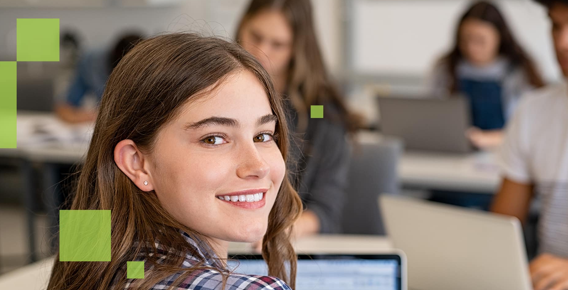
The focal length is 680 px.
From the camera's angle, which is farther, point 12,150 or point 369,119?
point 369,119

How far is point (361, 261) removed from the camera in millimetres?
1137

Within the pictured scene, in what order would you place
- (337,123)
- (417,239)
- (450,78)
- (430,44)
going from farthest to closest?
(430,44) → (450,78) → (337,123) → (417,239)

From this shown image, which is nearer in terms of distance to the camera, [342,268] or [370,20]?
[342,268]

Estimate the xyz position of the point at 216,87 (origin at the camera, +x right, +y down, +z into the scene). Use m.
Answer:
(-0.07, -0.06, 0.75)

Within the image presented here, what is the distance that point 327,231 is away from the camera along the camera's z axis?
195 centimetres

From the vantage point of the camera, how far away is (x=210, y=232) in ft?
2.48

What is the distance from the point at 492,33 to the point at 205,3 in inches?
102

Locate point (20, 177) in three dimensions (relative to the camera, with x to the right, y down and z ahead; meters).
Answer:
(-1.42, 0.18, 3.74)

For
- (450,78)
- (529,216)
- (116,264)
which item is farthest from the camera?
(450,78)

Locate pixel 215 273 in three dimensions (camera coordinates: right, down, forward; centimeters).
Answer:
(-7, 13, 70)

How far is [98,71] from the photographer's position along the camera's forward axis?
394 centimetres

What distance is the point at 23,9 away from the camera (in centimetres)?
585

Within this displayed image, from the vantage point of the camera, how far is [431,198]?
299 centimetres

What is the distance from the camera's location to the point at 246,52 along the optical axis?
822mm

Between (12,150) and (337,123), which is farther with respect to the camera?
(12,150)

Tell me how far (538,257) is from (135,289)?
1054 mm

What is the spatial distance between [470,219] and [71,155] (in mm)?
2098

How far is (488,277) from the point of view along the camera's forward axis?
127 cm

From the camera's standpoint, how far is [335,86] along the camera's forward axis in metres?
2.10

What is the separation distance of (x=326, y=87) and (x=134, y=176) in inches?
48.6

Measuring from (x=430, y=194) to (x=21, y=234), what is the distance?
2.45m

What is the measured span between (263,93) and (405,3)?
4.40 m
